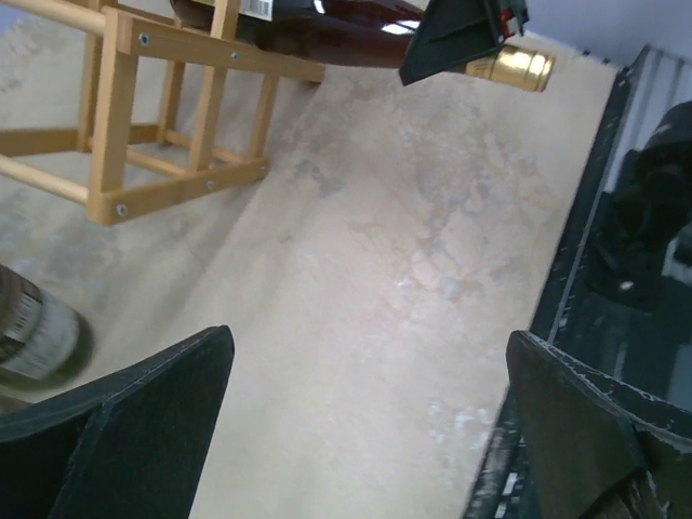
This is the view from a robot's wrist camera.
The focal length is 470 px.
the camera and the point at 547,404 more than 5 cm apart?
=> Yes.
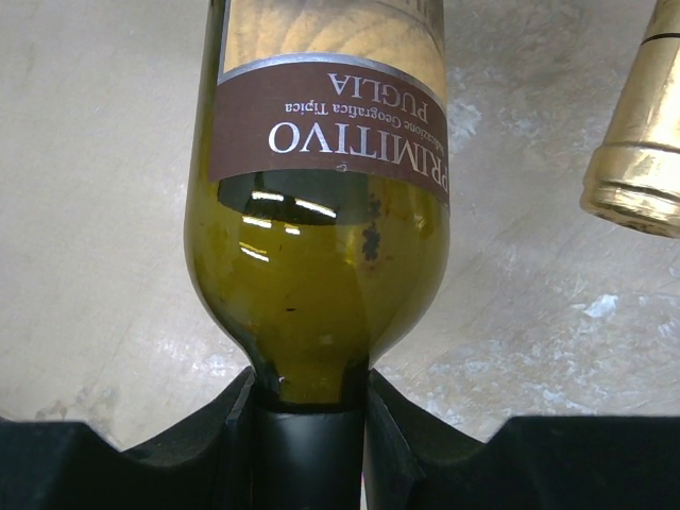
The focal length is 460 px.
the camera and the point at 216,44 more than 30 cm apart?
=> No.
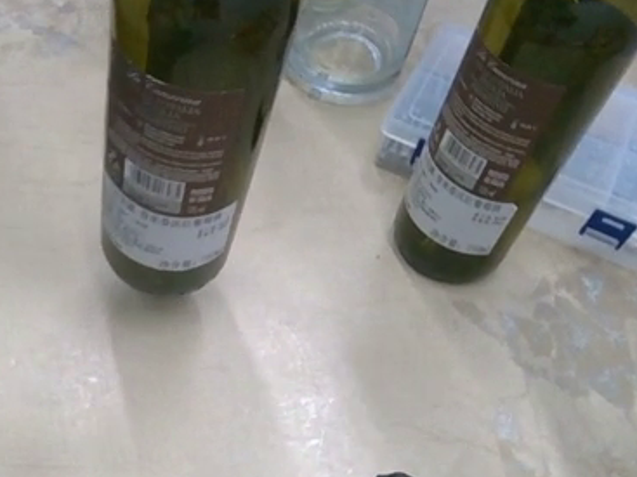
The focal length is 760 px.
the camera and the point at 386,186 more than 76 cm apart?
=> No.
